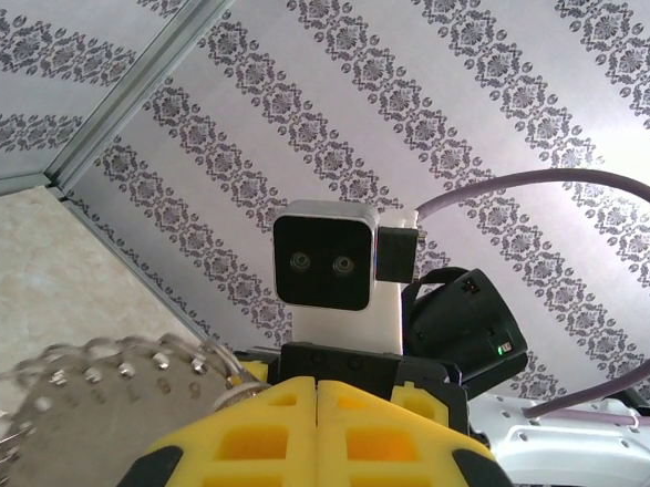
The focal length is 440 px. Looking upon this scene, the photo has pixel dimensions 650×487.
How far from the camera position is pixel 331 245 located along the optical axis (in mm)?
174

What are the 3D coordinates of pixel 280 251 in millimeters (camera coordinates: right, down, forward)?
(-18, 3, 179)

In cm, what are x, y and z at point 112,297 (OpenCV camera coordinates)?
(-29.9, 7.5, 60.2)

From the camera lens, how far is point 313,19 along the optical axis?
24.97 inches

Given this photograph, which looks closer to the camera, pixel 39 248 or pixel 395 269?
pixel 395 269

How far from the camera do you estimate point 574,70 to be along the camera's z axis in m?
0.625

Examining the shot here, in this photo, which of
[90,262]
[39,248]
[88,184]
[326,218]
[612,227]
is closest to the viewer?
[326,218]

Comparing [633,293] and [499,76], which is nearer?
[499,76]

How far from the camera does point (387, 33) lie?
2.073 feet

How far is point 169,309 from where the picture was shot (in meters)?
0.729

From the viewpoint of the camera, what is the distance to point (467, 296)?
256 millimetres

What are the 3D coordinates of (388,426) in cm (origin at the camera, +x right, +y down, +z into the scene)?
(1.0, 3.0, 7.2)

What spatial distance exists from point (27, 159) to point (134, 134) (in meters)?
0.159

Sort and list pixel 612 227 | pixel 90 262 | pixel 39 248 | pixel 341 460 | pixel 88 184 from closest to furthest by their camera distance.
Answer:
1. pixel 341 460
2. pixel 39 248
3. pixel 90 262
4. pixel 612 227
5. pixel 88 184

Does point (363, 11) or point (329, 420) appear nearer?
point (329, 420)

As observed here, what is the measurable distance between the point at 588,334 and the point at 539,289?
0.394ft

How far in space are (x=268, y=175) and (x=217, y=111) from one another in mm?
128

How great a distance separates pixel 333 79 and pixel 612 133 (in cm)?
41.9

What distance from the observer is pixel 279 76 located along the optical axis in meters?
0.661

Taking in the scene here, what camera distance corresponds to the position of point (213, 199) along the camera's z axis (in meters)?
0.725

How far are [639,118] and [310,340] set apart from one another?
0.674 metres

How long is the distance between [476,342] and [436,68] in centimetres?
50.8

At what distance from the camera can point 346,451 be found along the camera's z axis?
6.4 centimetres
